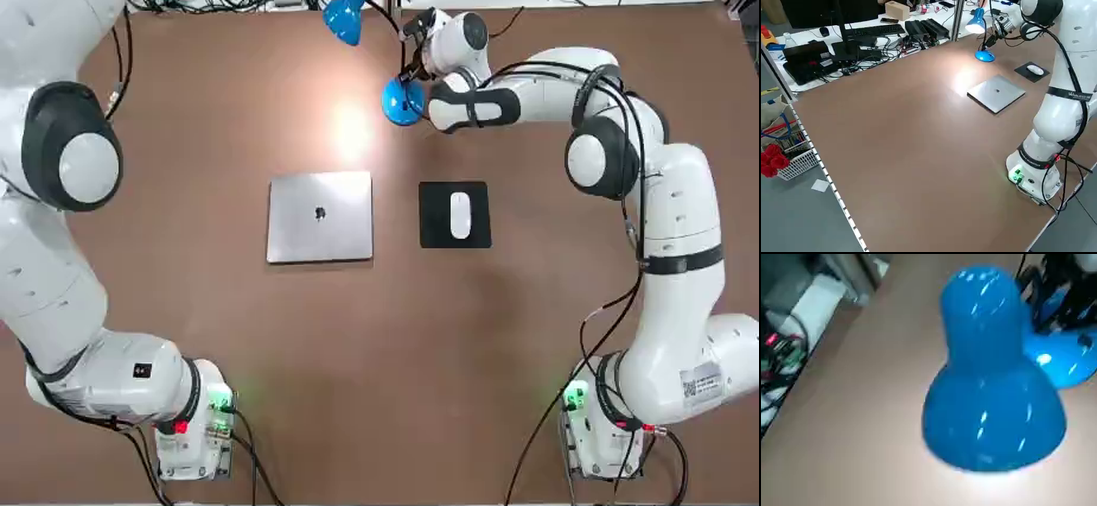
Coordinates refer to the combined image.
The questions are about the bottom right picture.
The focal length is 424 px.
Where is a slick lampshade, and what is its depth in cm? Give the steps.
Position in the image: (993, 394)
Endpoints: (994, 267), (994, 471)
Size in pixels = 471 - 267 = 204 px
Physical size ≈ 13.5 cm
Depth = focal length * physical size / size in pixels = 424 * 13.5 / 204 = 28.1 cm
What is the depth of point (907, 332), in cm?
60.1
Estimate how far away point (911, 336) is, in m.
0.60
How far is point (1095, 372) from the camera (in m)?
0.58
